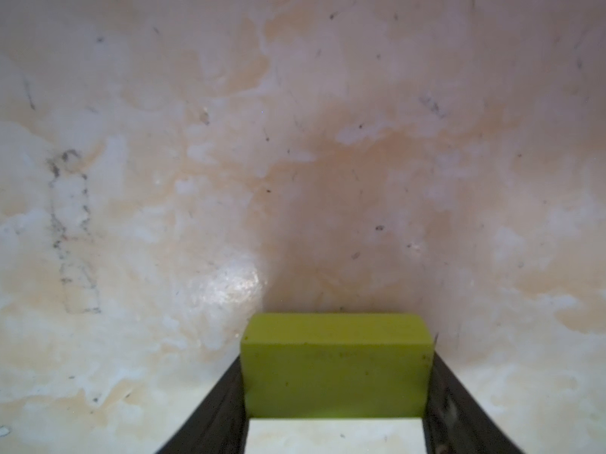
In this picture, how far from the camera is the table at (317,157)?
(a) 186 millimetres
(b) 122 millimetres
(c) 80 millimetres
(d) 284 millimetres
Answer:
c
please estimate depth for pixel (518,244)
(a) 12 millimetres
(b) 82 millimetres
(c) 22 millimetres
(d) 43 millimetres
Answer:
b
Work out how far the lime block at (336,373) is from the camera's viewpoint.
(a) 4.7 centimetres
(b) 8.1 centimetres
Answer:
b
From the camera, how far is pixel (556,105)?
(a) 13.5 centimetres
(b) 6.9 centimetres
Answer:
b
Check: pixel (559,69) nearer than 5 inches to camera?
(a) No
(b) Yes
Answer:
b
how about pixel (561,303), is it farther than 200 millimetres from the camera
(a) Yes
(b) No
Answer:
b
